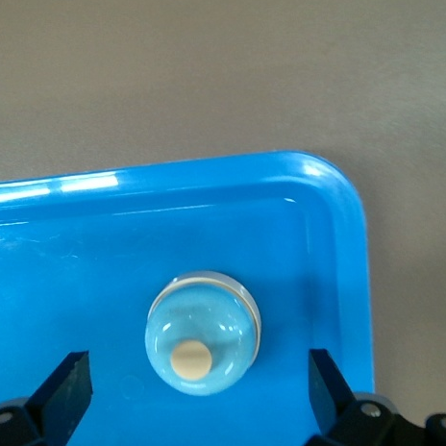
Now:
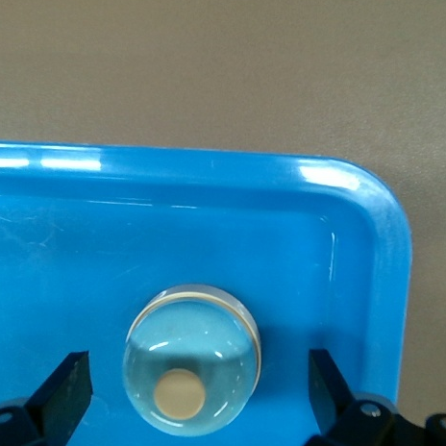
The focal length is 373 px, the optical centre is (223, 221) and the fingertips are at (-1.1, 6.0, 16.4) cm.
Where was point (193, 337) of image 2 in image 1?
[198, 315]
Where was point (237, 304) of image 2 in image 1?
[235, 283]
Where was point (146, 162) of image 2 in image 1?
[140, 178]
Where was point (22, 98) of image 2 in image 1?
[31, 139]
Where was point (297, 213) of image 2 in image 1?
[274, 199]
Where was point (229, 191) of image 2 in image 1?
[211, 191]
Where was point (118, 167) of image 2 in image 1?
[120, 185]
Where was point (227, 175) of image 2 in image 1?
[206, 178]
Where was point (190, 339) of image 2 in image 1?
[197, 316]
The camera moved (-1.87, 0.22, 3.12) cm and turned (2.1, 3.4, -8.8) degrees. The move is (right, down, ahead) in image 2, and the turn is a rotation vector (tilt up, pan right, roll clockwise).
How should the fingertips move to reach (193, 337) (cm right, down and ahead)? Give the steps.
Match in image 1: (198, 315)
Lens distortion: small
Without the rotation = (198, 315) rotated by (-2.1, -3.4, 8.8) degrees = (160, 324)
Disparity in x = 160 - 193 = -33 px
Pixels from centre = 160 - 223 = -63 px
Depth = (focal length * move right - pixels from centre * move ahead) / disparity = (373 * (-1.87) - (-63) * 3.12) / (-33) = (-697.51 - (-196.56)) / (-33) = -500.95 / (-33) = 15.2 cm
Right of the camera = (x - centre x) * depth / focal length = (193 - 223) * 15.2 / 373 = -1.2 cm
Down from the camera = (y - centre y) * depth / focal length = (337 - 221) * 15.2 / 373 = 4.7 cm
Offset = (right, down, depth) - fingertips = (-1.2, 4.7, 15.2) - (-1.1, 6.0, 16.4) = (-0.1, -1.3, -1.2) cm
Between the fingers? maybe
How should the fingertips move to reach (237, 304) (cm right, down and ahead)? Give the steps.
Match in image 1: (235, 283)
Lens distortion: small
Without the rotation = (235, 283) rotated by (-2.1, -3.4, 8.8) degrees = (202, 297)
Disparity in x = 202 - 237 = -35 px
Pixels from centre = 202 - 223 = -21 px
Depth = (focal length * move right - pixels from centre * move ahead) / disparity = (373 * (-1.87) - (-21) * 3.12) / (-35) = (-697.51 - (-65.52)) / (-35) = -631.99 / (-35) = 18.1 cm
Right of the camera = (x - centre x) * depth / focal length = (237 - 223) * 18.1 / 373 = 0.7 cm
Down from the camera = (y - centre y) * depth / focal length = (304 - 221) * 18.1 / 373 = 4.0 cm
Offset = (right, down, depth) - fingertips = (0.7, 4.0, 18.1) - (-1.1, 6.0, 16.4) = (1.8, -2.0, 1.7) cm
Between the fingers? no
